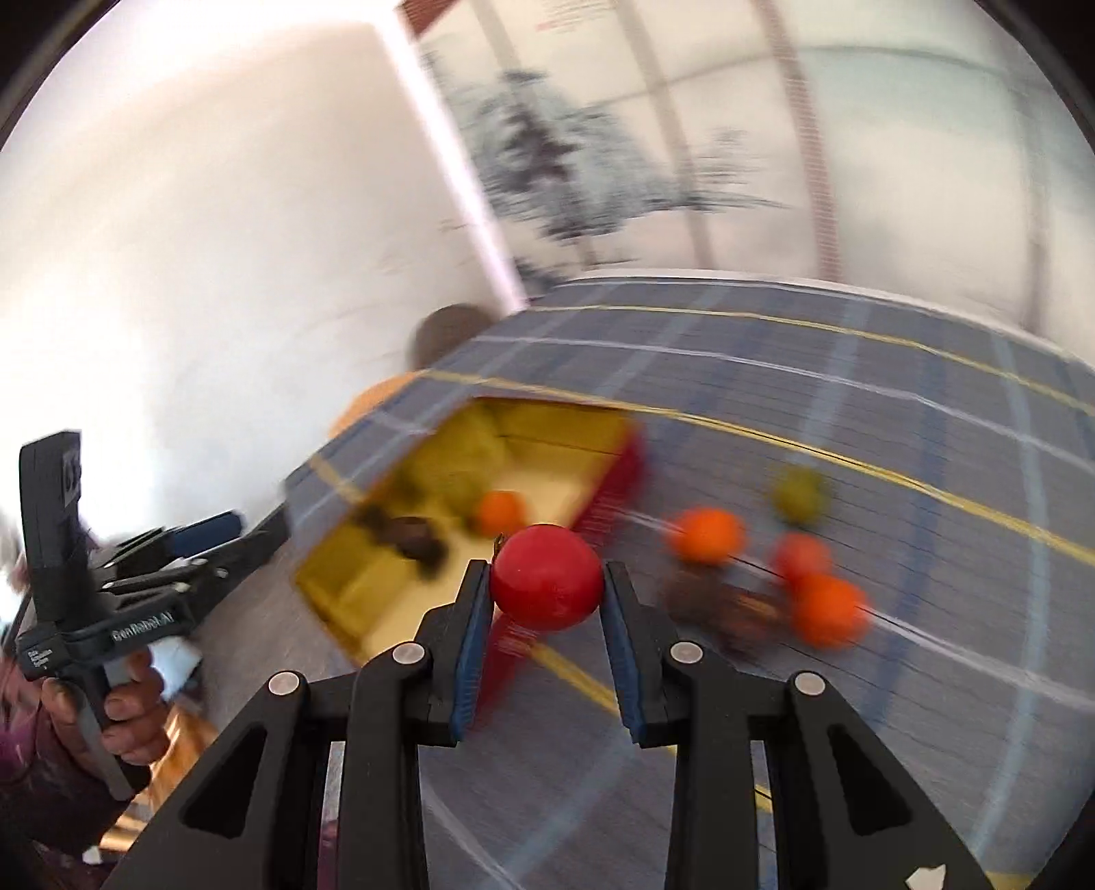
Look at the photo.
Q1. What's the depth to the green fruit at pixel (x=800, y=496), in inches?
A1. I'd say 8.4 inches.

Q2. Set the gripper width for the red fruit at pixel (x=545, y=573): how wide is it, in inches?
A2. Maybe 1.2 inches.

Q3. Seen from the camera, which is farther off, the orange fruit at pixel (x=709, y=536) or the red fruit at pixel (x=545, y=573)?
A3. The orange fruit is deeper.

